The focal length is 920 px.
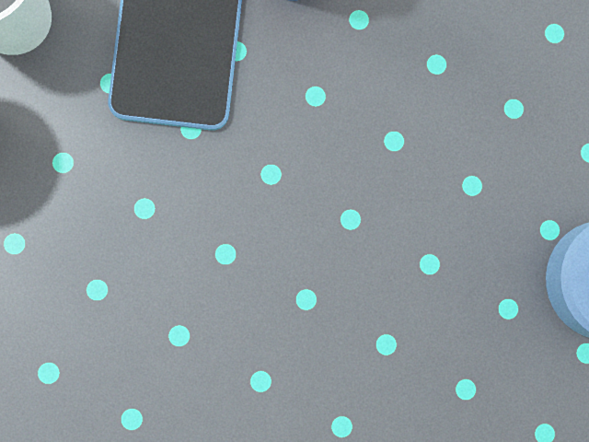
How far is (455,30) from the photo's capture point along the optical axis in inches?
23.66

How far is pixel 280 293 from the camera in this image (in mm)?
579

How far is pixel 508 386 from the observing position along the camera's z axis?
1.919 ft

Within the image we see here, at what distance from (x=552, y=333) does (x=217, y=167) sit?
24.1cm

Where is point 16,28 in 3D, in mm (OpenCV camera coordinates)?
(-156, -108, 515)

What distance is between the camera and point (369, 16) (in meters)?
0.598

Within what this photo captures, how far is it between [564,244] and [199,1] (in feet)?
0.910

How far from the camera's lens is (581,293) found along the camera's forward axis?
0.557m

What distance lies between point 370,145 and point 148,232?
15.2 cm

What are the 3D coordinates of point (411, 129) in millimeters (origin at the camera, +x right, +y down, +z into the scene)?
(76, -59, 594)

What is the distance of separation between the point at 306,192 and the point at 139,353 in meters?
0.145

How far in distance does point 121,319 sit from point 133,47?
17.1 centimetres

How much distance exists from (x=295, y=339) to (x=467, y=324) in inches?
4.37

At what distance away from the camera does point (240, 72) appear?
0.589 meters

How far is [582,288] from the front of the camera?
1.829 ft

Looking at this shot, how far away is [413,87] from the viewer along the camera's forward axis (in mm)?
596

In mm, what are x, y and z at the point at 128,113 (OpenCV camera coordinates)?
(-104, -67, 573)

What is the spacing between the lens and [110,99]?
0.573 meters
